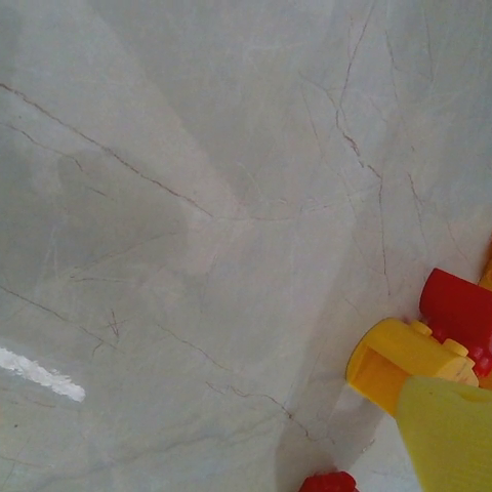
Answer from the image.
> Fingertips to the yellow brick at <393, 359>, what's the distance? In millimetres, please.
110 mm
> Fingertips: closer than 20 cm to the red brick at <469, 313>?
Yep
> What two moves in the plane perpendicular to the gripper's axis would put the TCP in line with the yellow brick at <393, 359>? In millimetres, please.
83 mm right and 42 mm down
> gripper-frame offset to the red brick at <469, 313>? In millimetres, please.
119 mm right, 29 mm down and 74 mm forward
